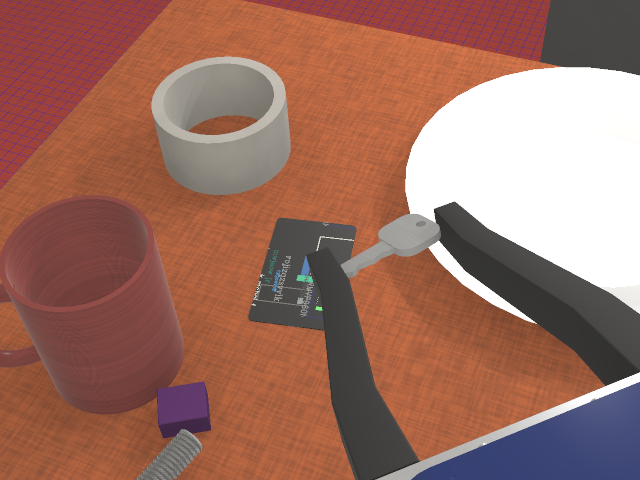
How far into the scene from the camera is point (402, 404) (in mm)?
491

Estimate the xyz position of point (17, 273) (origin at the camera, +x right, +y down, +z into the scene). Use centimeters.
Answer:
(-16.0, 1.8, 46.4)

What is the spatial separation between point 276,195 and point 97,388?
192 mm

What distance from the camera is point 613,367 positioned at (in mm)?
261

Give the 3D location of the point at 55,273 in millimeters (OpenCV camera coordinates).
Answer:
(-150, 19, 499)

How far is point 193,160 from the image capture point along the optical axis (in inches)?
23.06

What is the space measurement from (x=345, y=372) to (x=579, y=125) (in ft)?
1.36

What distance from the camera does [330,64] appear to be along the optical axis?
69.7 centimetres

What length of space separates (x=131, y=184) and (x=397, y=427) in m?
0.41

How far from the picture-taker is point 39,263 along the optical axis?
484 mm

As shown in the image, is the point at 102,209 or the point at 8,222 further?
the point at 8,222

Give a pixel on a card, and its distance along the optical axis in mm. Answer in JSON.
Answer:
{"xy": [291, 274], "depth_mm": 555}

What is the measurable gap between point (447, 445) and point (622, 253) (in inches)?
6.93

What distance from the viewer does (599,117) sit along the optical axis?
62.9 centimetres

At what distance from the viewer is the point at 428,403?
1.609ft

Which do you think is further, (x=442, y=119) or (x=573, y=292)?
(x=442, y=119)

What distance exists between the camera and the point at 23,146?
6.769ft

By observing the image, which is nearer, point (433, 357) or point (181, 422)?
point (181, 422)
